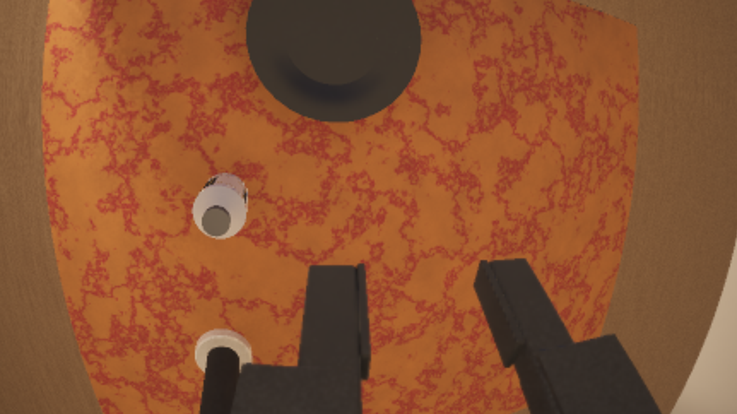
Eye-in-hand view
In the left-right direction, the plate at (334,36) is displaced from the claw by 0.035 metres left.
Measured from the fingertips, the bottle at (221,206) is 0.313 metres away.
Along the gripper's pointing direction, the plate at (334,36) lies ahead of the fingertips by 0.435 metres.
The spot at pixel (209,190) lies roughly 0.334 metres from the fingertips.
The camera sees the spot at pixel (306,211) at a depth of 0.514 metres.
